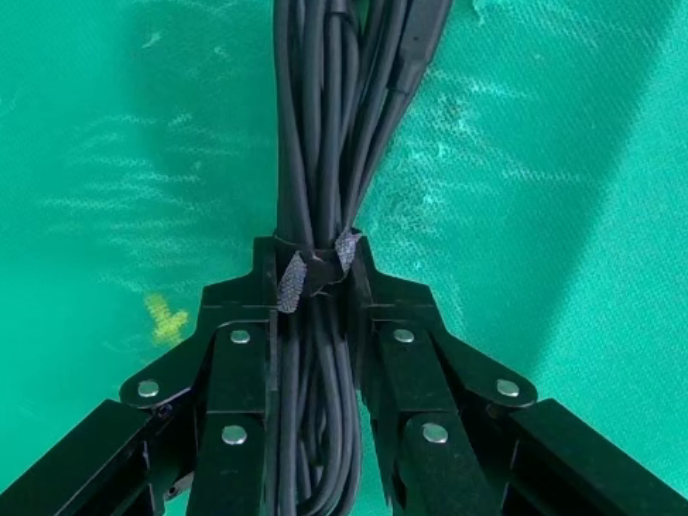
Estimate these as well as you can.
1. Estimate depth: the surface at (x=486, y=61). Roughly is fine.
19 centimetres.
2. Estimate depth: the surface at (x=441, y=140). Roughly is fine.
20 centimetres.
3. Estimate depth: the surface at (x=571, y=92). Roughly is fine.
20 centimetres.
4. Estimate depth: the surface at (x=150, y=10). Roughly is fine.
18 centimetres.
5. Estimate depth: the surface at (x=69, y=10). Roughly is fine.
18 centimetres.
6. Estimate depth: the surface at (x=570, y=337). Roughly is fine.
22 centimetres.
